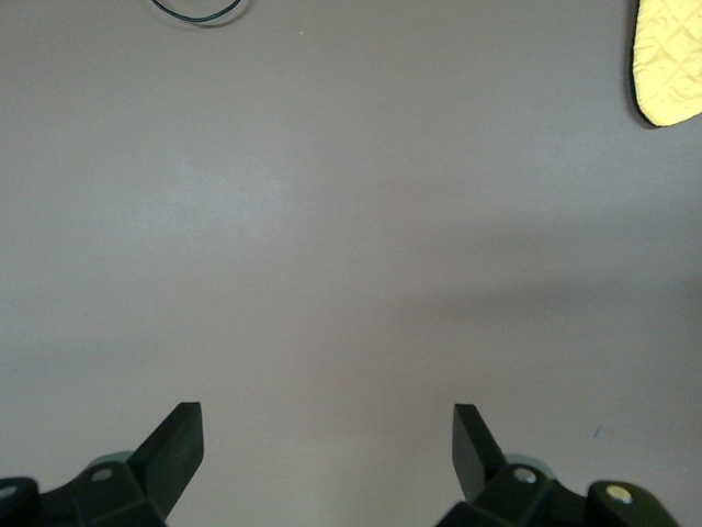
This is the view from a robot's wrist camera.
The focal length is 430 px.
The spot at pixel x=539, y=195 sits 56.4 cm from the camera.
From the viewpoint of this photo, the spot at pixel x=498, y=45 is 54.3 cm away.
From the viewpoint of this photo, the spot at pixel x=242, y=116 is 56.3 cm away.
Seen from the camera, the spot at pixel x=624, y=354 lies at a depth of 58.6 cm.
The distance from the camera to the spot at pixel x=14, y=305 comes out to 60.3 cm.
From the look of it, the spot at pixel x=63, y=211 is 58.5 cm from the camera.
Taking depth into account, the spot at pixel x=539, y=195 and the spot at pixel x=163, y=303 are 53.5 cm apart.
